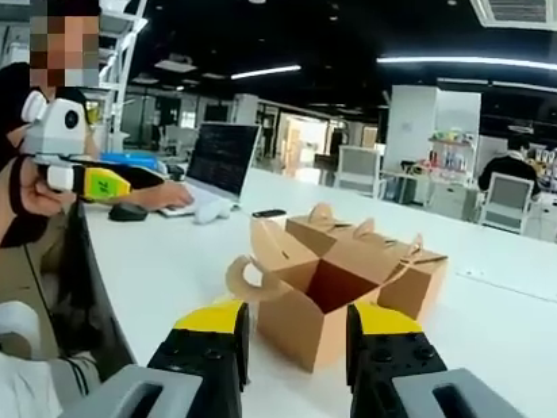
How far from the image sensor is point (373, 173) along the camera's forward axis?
9.152 ft

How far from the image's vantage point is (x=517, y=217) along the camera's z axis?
1.90 meters

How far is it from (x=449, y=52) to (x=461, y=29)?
724 mm

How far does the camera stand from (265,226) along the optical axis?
37.9 centimetres

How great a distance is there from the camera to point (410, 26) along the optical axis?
2653 mm

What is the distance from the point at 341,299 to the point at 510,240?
0.82m

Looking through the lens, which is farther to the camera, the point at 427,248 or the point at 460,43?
the point at 460,43

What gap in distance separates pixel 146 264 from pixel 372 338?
0.45m

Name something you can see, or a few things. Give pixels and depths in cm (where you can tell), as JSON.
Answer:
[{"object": "shut boxes", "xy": [407, 267]}, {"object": "laptop", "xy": [222, 160], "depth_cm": 91.9}]

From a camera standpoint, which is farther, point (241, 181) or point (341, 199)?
point (341, 199)

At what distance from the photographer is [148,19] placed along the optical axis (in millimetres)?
3246

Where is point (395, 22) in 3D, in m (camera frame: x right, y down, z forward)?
(1.397, -2.212, 2.674)

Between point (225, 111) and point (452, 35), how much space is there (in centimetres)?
425.0

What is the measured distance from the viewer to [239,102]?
17.062 ft

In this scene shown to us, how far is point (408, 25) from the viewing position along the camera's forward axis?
2637 mm

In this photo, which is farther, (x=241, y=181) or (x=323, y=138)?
(x=323, y=138)

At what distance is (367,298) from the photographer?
0.920ft

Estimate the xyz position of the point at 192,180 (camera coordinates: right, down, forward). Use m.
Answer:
(-0.319, -0.099, 1.022)
